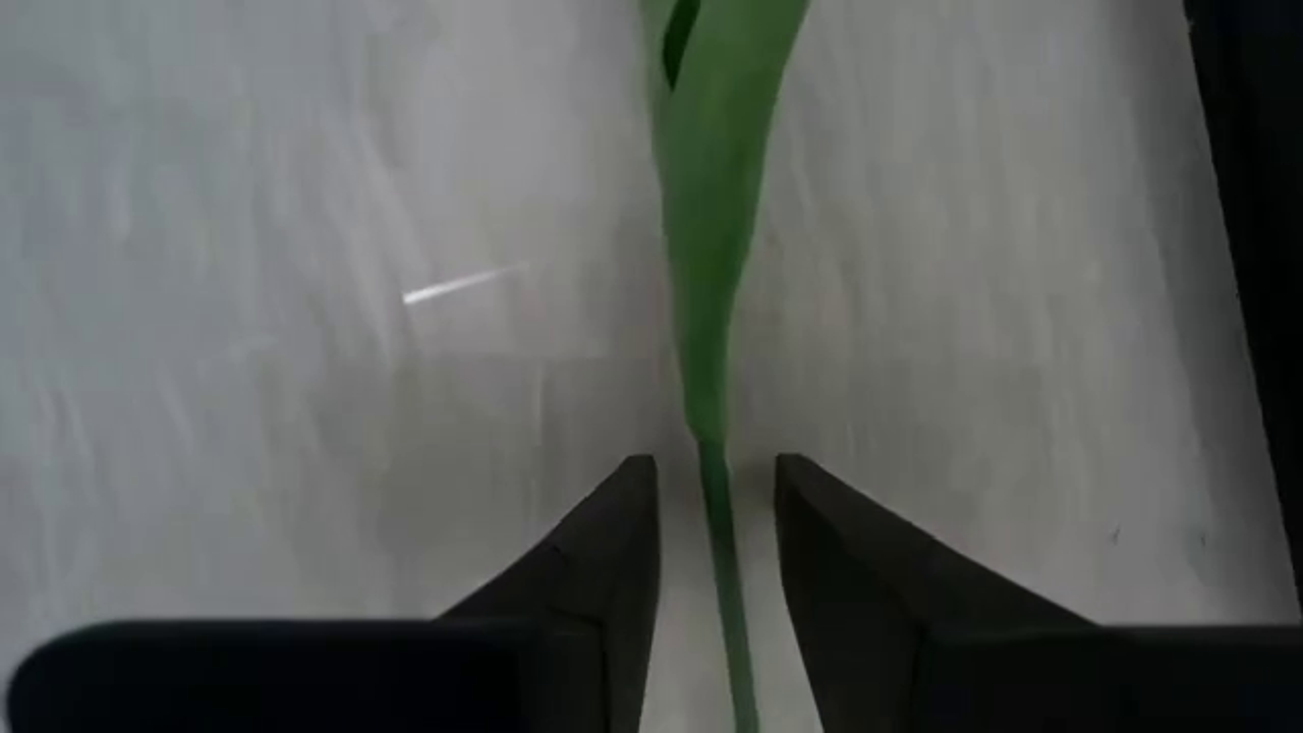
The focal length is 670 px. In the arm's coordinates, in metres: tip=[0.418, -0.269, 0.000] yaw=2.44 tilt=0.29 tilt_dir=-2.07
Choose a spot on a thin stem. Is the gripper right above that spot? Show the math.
Thin stem: pixel (717, 550)
Going straight down, the gripper lands at: (722, 483)
Offset right in the picture: about 0.000 m
Offset up in the picture: about -0.011 m
Picture right, in the arm's axes = (cos(yaw), sin(yaw)) = (cos(2.44), sin(2.44)) = (-0.764, 0.645)
Picture up, in the arm's axes = (-sin(yaw), cos(yaw)) = (-0.645, -0.764)
Move = offset right * picture right + offset up * picture up = 0.000 * (-0.764, 0.645) + (-0.011) * (-0.645, -0.764) = (0.007, 0.008) m
Target = tip + move = (0.418, -0.269) + (0.007, 0.008) = (0.425, -0.261) m
Length of the move = sqrt(0.007^2 + 0.008^2) = 0.011 m
Lined up (within 0.02 m)? 0.011 < 0.02, so yes
